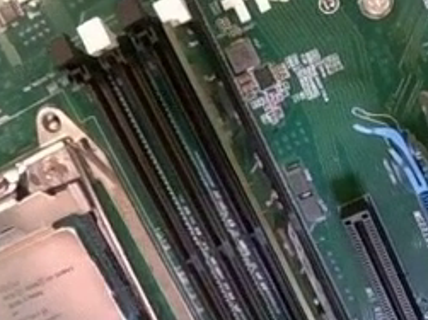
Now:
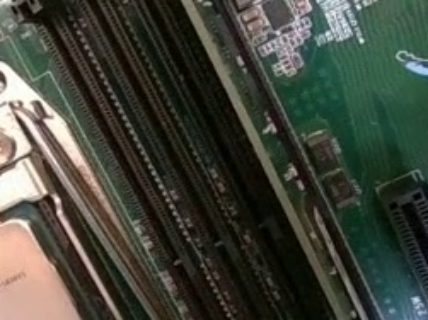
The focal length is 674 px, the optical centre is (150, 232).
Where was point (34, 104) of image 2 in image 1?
[82, 141]
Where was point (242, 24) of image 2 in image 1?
[238, 85]
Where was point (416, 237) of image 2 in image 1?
[364, 245]
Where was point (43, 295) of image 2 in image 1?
[86, 283]
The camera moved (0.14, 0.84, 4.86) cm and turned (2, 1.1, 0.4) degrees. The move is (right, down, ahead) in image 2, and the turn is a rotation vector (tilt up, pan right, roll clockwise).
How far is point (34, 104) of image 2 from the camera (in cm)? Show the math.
Match in image 1: (82, 141)
Lens distortion: small
Without the rotation = (82, 141) rotated by (-2, -1.1, -0.4) degrees = (69, 165)
Disparity in y = 165 - 104 = 61 px
Pixels from centre = 165 - 232 = -67 px
Depth = (focal length × move down - pixels from centre × move ahead) / disparity = (674 × 0.84 - (-67) × 4.86) / 61 = (566.16 - (-325.62)) / 61 = 891.78 / 61 = 14.6 cm
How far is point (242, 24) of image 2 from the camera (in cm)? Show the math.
Match in image 1: (238, 85)
Lens distortion: small
Without the rotation = (238, 85) rotated by (-2, -1.1, -0.4) degrees = (223, 109)
Disparity in y = 109 - 24 = 85 px
Pixels from centre = 109 - 232 = -123 px
Depth = (focal length × move down - pixels from centre × move ahead) / disparity = (674 × 0.84 - (-123) × 4.86) / 85 = (566.16 - (-597.78)) / 85 = 1163.94 / 85 = 13.7 cm
